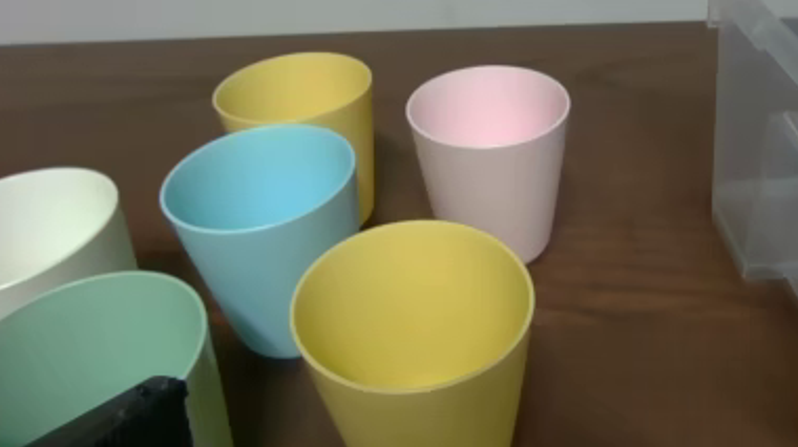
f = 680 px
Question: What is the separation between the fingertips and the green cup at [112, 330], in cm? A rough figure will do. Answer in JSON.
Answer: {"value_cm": 19}

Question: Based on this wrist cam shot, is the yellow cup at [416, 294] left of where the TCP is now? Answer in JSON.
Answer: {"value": true}

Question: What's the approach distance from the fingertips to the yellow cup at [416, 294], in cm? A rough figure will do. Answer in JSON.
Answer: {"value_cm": 14}

